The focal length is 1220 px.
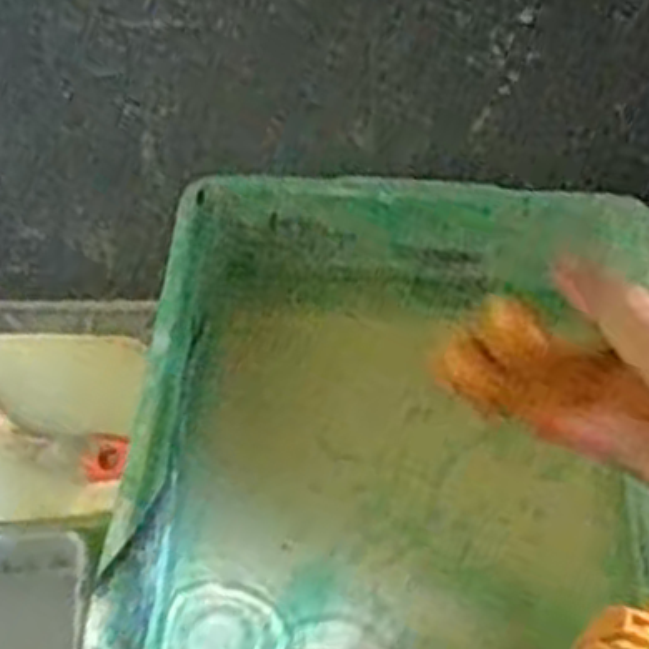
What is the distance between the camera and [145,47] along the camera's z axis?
76.8cm

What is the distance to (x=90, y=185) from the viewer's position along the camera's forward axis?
852mm

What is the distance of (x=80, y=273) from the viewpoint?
90.1 centimetres

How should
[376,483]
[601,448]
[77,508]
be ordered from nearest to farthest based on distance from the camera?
[601,448]
[77,508]
[376,483]

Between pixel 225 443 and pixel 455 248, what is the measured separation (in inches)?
8.17

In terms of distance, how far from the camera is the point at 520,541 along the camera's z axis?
73.7 centimetres

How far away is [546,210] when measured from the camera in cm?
81.5

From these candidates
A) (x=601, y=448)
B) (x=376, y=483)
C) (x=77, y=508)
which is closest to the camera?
(x=601, y=448)

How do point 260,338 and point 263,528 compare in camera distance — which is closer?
point 263,528

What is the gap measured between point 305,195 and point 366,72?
0.090 meters

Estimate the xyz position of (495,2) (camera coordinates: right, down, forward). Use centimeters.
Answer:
(10.3, -19.3, 75.5)

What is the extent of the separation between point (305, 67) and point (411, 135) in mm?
85

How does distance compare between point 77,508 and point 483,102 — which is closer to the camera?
point 77,508

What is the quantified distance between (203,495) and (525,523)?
200 mm

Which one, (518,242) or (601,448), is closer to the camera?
(601,448)

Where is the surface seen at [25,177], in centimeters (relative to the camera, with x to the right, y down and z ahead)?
(-20.6, -10.1, 84.8)

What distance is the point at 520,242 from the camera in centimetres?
82.8

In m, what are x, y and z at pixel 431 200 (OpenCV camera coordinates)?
(0.071, -0.081, 0.817)

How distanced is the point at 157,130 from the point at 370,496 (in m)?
0.279

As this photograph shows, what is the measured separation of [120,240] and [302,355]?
16.4cm

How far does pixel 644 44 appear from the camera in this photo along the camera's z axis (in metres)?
0.755

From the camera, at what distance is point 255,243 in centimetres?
84.5

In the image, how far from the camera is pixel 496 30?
0.767 m
